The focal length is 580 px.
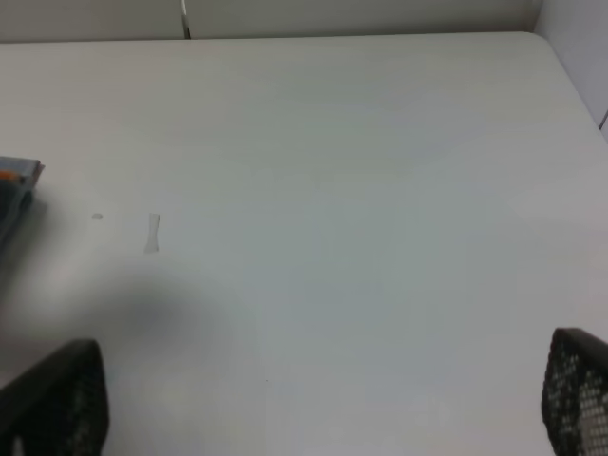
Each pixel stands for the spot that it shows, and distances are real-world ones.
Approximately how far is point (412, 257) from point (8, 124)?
39.5 centimetres

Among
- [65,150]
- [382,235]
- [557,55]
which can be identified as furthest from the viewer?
[557,55]

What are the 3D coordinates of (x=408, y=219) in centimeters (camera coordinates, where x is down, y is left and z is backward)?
(-0.8, -8.6, -48.4)

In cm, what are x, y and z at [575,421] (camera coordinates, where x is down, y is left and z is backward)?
(3.2, -4.5, -9.7)

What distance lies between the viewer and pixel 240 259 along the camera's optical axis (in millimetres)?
454

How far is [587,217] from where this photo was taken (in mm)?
487

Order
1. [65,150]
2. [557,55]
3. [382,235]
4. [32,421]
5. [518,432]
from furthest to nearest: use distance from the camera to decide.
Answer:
[557,55] → [65,150] → [382,235] → [518,432] → [32,421]

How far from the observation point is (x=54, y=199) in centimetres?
48.9

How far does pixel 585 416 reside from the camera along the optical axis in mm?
94

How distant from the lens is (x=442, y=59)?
25.09 inches

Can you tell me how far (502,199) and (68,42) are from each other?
486 millimetres

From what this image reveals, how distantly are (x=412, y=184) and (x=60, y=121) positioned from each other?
337mm

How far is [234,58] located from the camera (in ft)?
2.071

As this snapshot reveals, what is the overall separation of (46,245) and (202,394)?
182 mm

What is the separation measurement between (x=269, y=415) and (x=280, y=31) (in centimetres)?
44.6

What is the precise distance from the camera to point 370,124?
1.851 ft

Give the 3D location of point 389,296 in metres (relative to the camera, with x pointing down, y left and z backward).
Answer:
(0.051, -0.063, -0.434)

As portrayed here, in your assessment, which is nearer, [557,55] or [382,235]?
[382,235]

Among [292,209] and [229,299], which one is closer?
[229,299]

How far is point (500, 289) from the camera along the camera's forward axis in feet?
1.434

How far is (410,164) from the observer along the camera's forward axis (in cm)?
52.8

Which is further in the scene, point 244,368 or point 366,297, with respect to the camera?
point 366,297

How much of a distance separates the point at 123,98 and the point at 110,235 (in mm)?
180
